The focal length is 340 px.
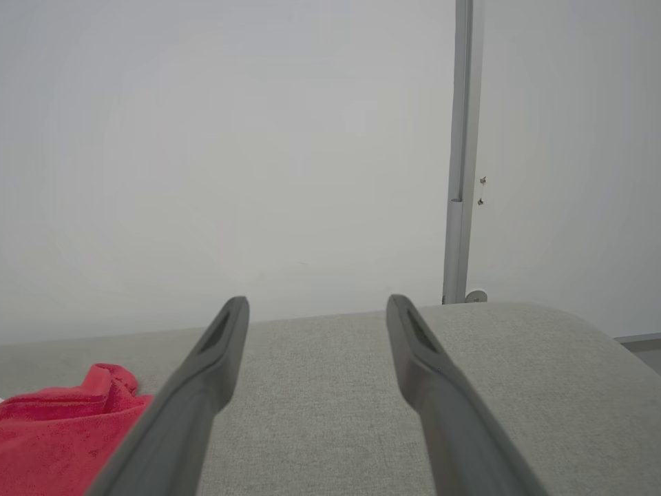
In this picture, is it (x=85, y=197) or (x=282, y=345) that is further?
(x=85, y=197)

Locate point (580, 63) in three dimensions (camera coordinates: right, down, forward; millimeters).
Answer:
(426, -316, 595)

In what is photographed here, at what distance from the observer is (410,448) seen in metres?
0.265

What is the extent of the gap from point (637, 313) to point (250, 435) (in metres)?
0.915

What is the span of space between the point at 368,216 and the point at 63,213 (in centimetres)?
49.8

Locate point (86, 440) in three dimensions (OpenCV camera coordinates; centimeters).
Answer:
(-16.9, 13.4, 22.3)

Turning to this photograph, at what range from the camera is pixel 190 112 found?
501 millimetres

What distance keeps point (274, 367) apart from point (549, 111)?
63.1 cm

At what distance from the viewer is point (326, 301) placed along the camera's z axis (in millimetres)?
628

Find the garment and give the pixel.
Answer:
[22, 428]

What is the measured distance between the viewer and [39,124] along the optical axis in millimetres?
478

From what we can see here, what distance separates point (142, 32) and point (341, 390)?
1.755ft

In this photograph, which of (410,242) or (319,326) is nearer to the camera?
(319,326)

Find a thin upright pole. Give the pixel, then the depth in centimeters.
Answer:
(463, 138), 61.3 centimeters

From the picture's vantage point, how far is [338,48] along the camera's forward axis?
0.499 meters

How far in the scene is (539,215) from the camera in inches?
26.97

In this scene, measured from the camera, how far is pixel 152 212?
0.540 m

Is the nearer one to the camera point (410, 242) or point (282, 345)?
point (282, 345)

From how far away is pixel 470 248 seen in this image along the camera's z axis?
27.23 inches

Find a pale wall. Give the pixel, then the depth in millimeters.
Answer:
(146, 138), 504 millimeters
